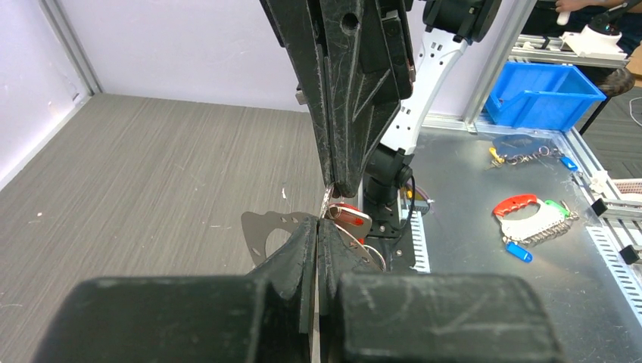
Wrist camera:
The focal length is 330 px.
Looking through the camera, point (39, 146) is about seventy-three centimetres away.
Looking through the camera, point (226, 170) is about seventy-one centimetres away.
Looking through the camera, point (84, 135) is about seventy-six centimetres away.
